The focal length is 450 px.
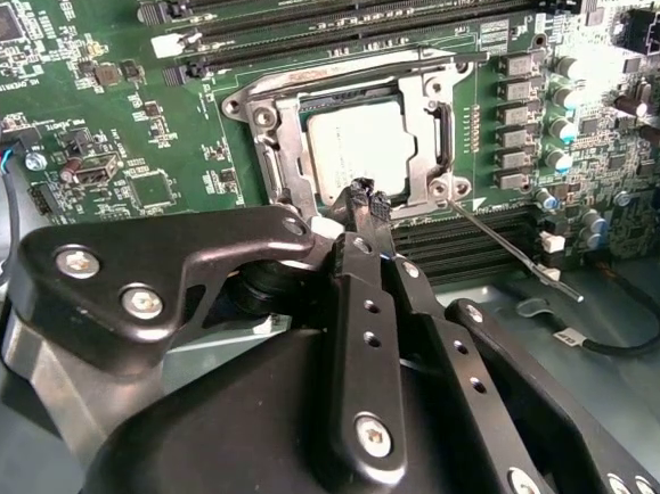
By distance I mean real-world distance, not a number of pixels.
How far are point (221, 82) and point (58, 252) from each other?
0.410ft

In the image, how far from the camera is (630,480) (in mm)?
78

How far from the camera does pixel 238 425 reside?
0.215 ft

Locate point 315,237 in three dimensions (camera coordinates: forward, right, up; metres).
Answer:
(0.117, -0.004, 0.003)

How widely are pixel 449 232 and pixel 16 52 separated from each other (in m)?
0.20

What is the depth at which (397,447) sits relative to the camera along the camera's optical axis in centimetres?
6.5

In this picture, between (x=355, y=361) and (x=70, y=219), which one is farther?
(x=70, y=219)

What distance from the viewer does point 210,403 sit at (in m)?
0.07

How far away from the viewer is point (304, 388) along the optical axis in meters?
0.08

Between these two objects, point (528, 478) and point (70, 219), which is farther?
point (70, 219)

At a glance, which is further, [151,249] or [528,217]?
[528,217]

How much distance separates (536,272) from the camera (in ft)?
0.74

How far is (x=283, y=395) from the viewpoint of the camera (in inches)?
2.90

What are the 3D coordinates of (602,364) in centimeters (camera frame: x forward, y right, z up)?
(20.2, 12.2, -5.3)

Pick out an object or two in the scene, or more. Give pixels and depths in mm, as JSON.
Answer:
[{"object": "unlatched lever", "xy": [510, 248], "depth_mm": 225}, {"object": "chip", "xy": [356, 151], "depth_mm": 191}]

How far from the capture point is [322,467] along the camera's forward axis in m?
0.06

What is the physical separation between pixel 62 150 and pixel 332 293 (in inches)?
5.97

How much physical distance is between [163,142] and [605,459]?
0.18m
